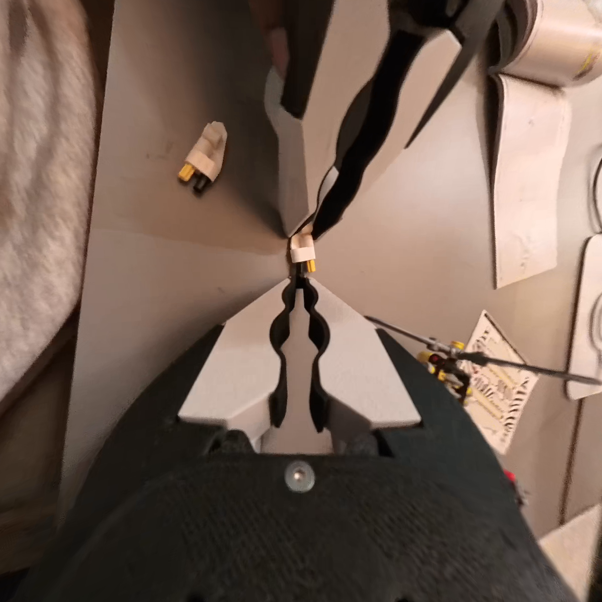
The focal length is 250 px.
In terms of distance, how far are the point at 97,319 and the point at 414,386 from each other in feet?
0.438

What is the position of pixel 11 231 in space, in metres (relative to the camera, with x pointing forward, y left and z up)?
(0.100, 0.115, 0.027)

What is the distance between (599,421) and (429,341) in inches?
19.60

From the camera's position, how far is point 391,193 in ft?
0.610

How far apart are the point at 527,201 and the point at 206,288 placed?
1.070 feet

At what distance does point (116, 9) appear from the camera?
11.0cm

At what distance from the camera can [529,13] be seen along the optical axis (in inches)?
7.48

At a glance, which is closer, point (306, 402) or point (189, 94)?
point (189, 94)

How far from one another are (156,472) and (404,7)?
0.174 meters

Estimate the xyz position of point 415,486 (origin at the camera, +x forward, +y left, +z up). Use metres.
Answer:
(0.048, -0.022, -0.036)

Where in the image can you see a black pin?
[299, 272]

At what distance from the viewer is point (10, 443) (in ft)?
0.487

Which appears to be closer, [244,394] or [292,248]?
[244,394]

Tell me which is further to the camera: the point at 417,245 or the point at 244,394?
the point at 417,245

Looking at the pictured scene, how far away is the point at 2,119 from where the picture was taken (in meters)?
0.080

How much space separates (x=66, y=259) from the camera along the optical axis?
10.9 centimetres

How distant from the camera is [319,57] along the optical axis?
3.19 inches

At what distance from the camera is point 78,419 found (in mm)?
115
